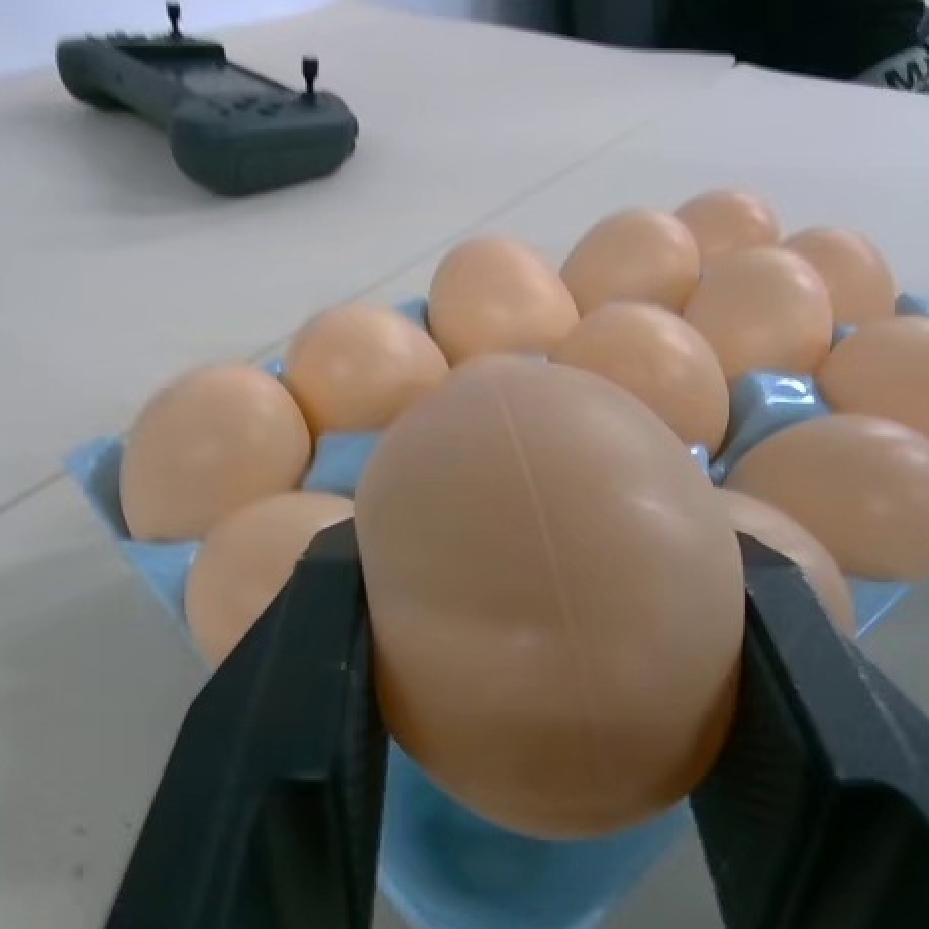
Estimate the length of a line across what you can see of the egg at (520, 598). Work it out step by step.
Actual span ≈ 3.4 cm
Endpoints: (370, 618), (742, 570)
Span in pixels = √((742 - 370)² + (618 - 570)²) = 375 px
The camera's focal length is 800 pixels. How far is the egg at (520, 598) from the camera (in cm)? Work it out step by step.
Depth = focal length · actual span / span in pixels = 800 · 3.4 / 375 = 7.3 cm
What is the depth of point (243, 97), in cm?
38.6
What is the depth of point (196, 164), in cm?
36.6
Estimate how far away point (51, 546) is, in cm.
19.2
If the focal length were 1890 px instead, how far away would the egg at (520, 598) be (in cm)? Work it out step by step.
Depth = focal length · actual span / span in pixels = 1890 · 3.4 / 375 = 17.1 cm
